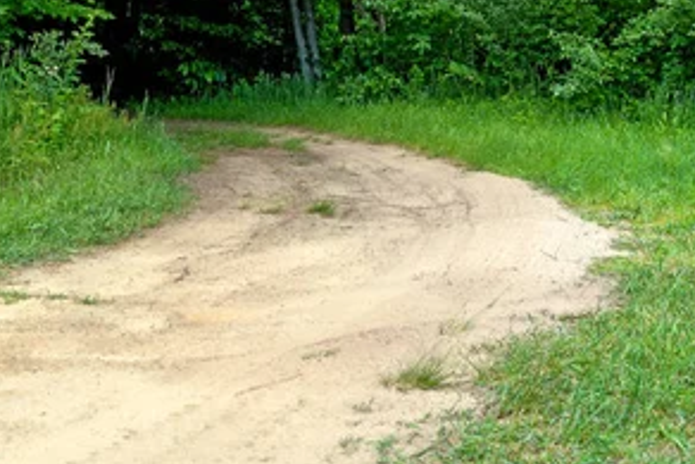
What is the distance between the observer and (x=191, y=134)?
1173 centimetres

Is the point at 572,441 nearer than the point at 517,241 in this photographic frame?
Yes

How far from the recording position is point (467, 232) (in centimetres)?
610

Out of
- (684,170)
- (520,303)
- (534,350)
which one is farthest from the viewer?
(684,170)

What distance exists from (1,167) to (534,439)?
5239 mm

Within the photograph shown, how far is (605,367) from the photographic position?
3.48 meters

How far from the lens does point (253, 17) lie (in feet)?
58.4

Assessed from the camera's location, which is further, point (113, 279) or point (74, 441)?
point (113, 279)

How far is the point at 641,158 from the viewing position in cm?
787

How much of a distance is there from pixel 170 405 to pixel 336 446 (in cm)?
62

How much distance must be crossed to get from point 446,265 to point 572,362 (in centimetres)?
176

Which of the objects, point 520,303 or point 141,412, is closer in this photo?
point 141,412

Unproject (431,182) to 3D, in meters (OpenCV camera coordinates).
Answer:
(0.67, -0.41, 8.14)

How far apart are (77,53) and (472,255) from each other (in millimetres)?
5272

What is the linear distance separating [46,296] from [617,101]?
8115 mm

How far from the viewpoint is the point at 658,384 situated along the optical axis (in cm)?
331

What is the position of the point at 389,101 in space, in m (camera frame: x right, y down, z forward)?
(0.56, -1.80, 13.67)

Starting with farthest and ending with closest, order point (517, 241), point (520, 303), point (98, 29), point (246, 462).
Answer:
point (98, 29)
point (517, 241)
point (520, 303)
point (246, 462)

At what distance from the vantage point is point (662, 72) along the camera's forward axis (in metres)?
11.0

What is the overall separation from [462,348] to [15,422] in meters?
1.67

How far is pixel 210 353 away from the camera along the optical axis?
152 inches

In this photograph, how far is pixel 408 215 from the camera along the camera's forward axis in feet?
22.2

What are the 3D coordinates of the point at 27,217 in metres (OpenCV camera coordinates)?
(-1.97, -0.08, 5.95)
